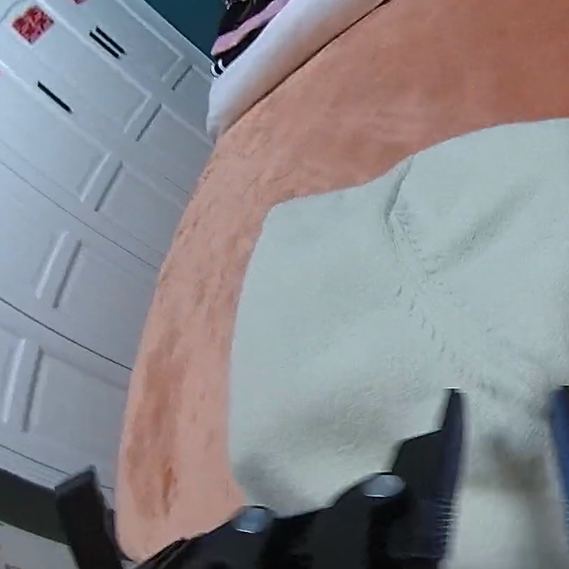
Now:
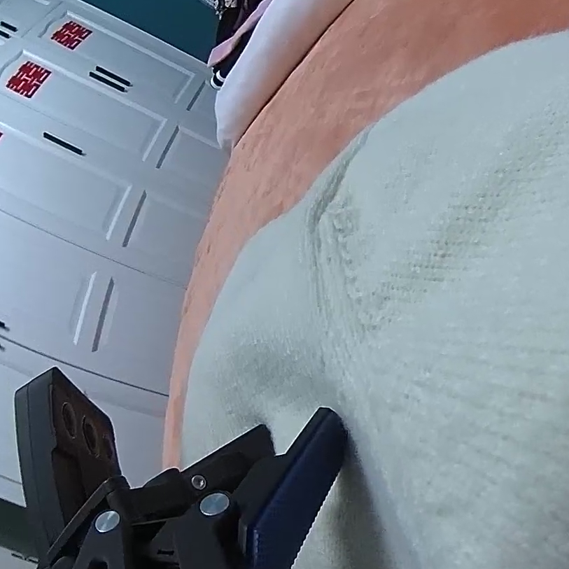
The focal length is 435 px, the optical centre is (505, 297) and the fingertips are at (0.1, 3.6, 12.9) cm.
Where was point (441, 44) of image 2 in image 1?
[453, 90]
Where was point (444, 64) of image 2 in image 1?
[457, 109]
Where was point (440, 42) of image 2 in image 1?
[452, 88]
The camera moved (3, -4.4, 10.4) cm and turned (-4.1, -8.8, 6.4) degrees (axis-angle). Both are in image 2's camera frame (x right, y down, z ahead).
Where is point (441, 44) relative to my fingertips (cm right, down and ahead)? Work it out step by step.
Match in image 1: (453, 90)
Lens distortion: large, but it mostly cancels out here
Without the rotation = (453, 90) rotated by (4.1, 8.8, -6.4) degrees = (494, 57)
Disparity in x = 494 − 441 = 53 px
Pixels from centre = 494 − 505 = -11 px
Depth = (focal length × move right − pixels from centre × move ahead) ÷ disparity = (435 × 3 − (-11) × 10.4) ÷ 53 = (1305 − (-114.4)) ÷ 53 = 1419.4 ÷ 53 = 26.8 cm
Right of the camera ≈ -4.4 cm
Down from the camera ≈ -17.9 cm
From the fingertips = (right, down, depth) − fingertips = (-4.4, -17.9, 26.8) − (0.1, 3.6, 12.9) = (-4.5, -21.5, 13.9) cm
Would the fingertips close on that exact spot? no
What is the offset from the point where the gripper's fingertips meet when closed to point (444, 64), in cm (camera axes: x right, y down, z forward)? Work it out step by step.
Match in image 1: (457, 109)
Lens distortion: large, but it mostly cancels out here
Without the rotation = (457, 109) rotated by (4.1, 8.8, -6.4) degrees = (500, 76)
Disparity in x = 500 − 444 = 56 px
Pixels from centre = 500 − 505 = -5 px
Depth = (focal length × move right − pixels from centre × move ahead) ÷ disparity = (435 × 3 − (-5) × 10.4) ÷ 56 = (1305 − (-52)) ÷ 56 = 1357 ÷ 56 = 24.2 cm
Right of the camera ≈ -3.8 cm
Down from the camera ≈ -14.6 cm
From the fingertips = (right, down, depth) − fingertips = (-3.8, -14.6, 24.2) − (0.1, 3.6, 12.9) = (-3.9, -18.2, 11.3) cm
Would the fingertips close on that exact spot? no
